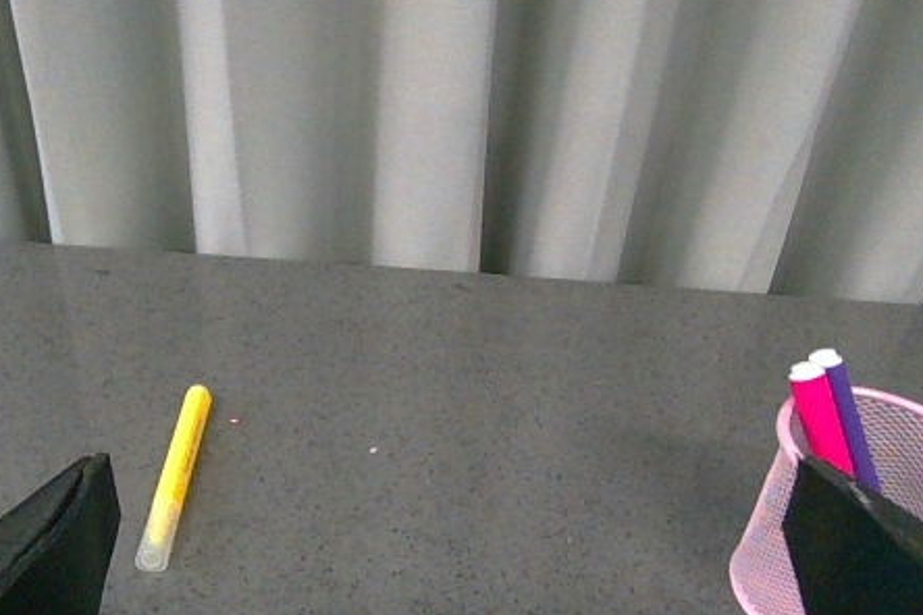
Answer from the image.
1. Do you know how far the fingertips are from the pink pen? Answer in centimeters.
It's 30.2 centimeters.
